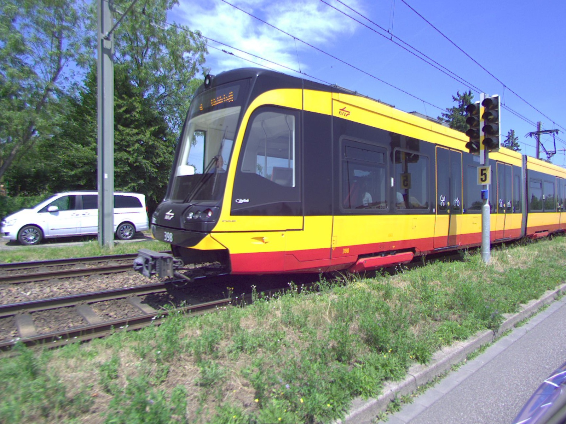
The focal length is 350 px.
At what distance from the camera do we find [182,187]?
5009 millimetres

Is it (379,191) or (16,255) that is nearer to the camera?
(379,191)

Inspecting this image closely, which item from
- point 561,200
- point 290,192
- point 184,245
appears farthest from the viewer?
point 561,200

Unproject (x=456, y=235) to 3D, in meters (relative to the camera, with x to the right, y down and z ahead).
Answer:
(4.37, 0.56, 8.99)

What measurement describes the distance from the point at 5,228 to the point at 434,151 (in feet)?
44.9

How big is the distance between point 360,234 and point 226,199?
8.90ft

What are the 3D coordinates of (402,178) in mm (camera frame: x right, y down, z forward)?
(3101, -831, 9234)

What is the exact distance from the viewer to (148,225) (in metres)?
5.41

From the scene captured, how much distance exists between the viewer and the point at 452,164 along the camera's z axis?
9.28m

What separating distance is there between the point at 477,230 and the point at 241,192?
7.93m

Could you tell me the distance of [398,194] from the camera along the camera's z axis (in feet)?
24.6

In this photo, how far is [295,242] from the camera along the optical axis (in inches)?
213

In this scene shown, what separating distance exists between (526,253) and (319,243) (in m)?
6.15

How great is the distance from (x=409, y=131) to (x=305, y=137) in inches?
122

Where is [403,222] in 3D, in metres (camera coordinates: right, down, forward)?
(2.46, 0.20, 7.26)

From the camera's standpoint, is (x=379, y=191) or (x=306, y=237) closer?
(x=306, y=237)

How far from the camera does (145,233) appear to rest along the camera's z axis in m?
5.44

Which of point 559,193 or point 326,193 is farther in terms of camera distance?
point 559,193

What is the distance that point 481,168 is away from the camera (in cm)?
784

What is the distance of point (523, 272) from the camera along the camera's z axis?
6.91 m

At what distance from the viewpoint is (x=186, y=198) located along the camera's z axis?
16.2ft

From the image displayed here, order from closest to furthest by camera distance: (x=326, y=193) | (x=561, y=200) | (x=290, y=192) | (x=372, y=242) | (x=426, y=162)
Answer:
(x=290, y=192) < (x=326, y=193) < (x=372, y=242) < (x=426, y=162) < (x=561, y=200)

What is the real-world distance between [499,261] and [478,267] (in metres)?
0.90
